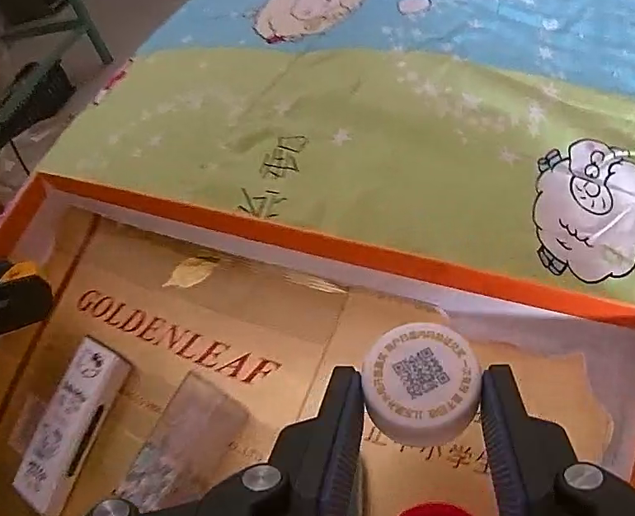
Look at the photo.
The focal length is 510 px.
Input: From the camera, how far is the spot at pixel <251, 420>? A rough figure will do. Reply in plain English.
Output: I'd say 7 inches.
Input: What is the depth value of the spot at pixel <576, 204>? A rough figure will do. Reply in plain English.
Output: That's 7 inches.
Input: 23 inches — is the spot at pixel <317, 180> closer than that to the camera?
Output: Yes
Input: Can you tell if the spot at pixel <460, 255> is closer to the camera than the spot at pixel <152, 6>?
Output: Yes
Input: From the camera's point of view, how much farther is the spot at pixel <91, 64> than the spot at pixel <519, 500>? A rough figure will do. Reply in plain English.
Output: By about 58 inches.
